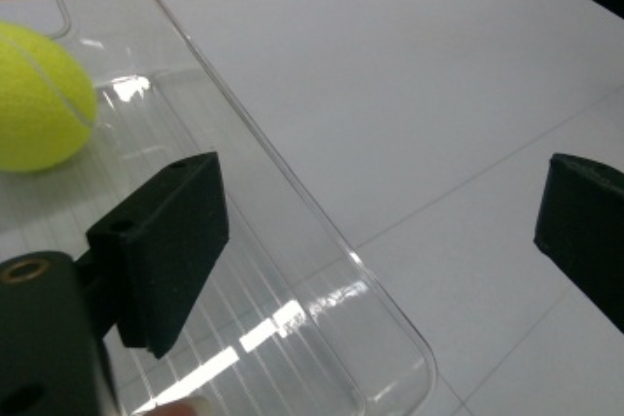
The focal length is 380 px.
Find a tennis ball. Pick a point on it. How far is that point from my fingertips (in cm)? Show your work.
Where the fingertips would meet: pixel (375, 190), depth ≈ 10.8 cm
Tennis ball: pixel (35, 97), depth ≈ 16.1 cm
Ahead = object depth − fingertip depth = 16.1 − 10.8 = 5.3 cm
Right of the fingertips ≈ -14.3 cm
Down from the fingertips ≈ -4.2 cm
Straight-line distance = √(ahead² + right² + down²) = √(5.3² + (-14.3)² + (-4.2)²) = 15.8 cm
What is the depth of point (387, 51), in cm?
33.8
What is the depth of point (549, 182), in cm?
9.3
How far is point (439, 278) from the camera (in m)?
0.211
